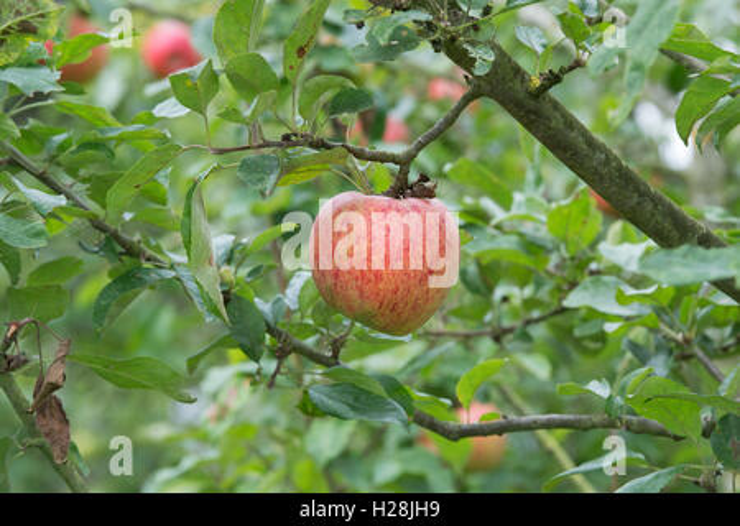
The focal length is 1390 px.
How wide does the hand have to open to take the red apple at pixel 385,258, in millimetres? 74 mm.
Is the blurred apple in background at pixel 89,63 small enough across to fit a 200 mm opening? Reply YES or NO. YES.
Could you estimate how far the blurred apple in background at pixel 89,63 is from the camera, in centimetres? 147 cm.
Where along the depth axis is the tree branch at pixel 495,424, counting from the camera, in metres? 0.76 m.
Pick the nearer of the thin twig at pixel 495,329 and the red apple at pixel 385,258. The red apple.
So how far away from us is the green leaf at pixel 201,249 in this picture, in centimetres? 63 cm.
